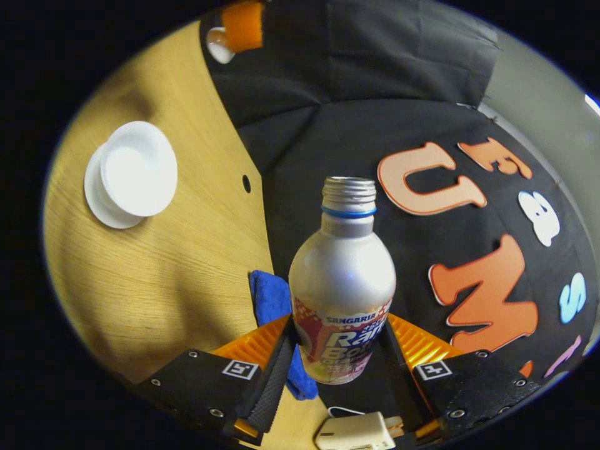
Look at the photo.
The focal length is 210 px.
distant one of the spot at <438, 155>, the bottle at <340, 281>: the spot at <438, 155>
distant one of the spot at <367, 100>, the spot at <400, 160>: the spot at <367, 100>
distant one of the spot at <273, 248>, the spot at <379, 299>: the spot at <273, 248>
